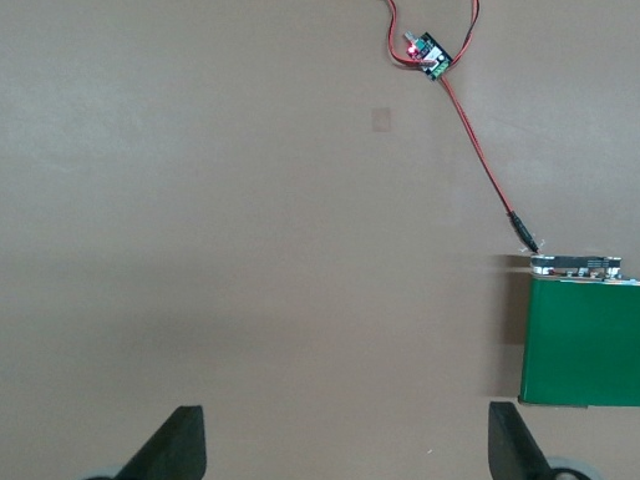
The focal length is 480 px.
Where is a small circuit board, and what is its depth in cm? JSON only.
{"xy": [423, 49], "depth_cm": 58.7}
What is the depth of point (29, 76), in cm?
57.3
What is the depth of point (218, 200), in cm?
59.8
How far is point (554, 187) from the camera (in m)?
0.62
